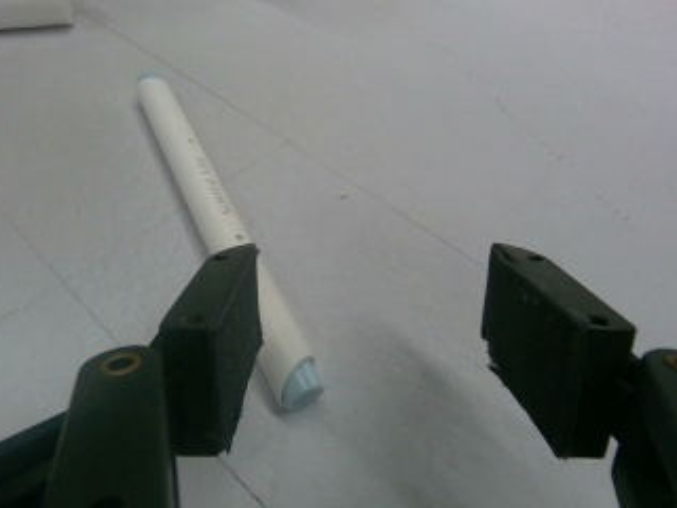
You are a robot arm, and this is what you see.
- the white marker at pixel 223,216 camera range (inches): 5.4
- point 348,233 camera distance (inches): 6.0
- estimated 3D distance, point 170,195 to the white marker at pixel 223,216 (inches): 1.2
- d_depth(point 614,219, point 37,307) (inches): 1.5
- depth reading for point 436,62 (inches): 8.8
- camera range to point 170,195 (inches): 6.2
